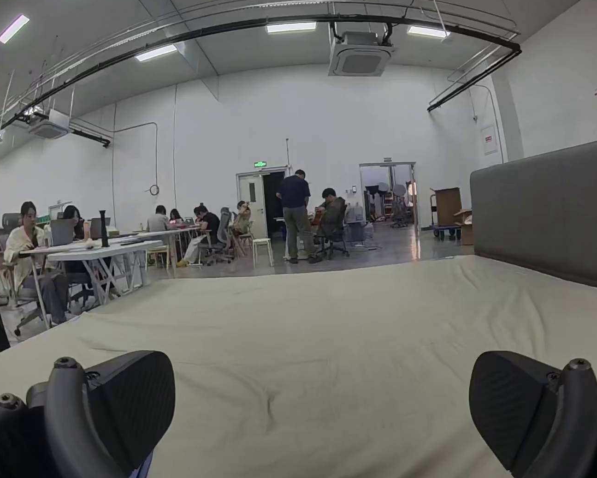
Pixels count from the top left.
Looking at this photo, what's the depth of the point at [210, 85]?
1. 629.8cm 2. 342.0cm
1
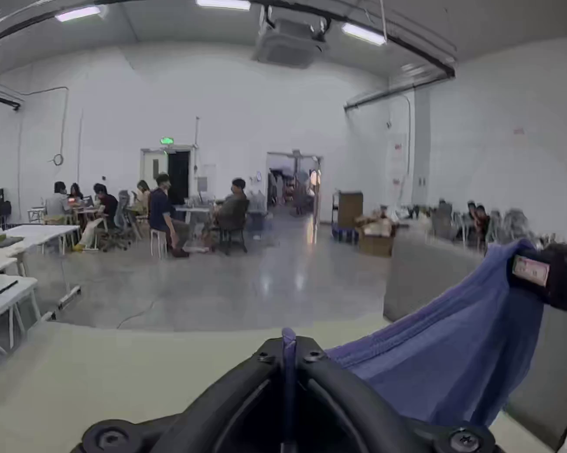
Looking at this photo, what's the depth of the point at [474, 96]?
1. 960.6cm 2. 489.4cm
2
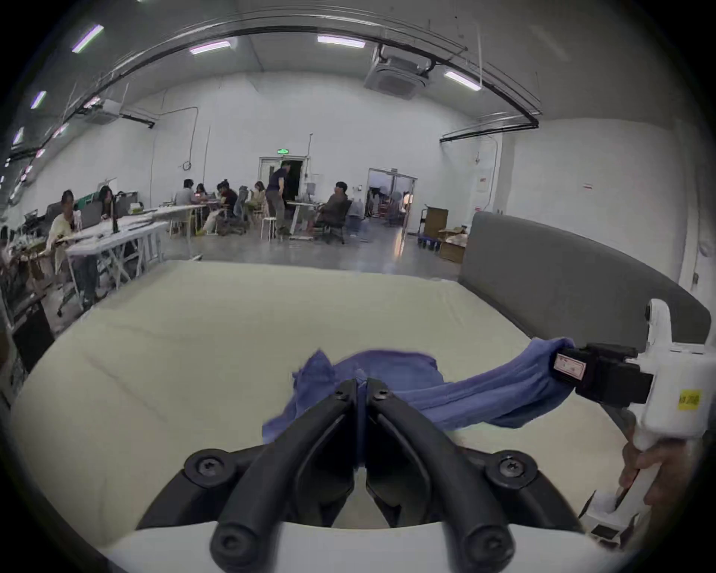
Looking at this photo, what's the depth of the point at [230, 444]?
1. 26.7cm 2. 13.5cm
1
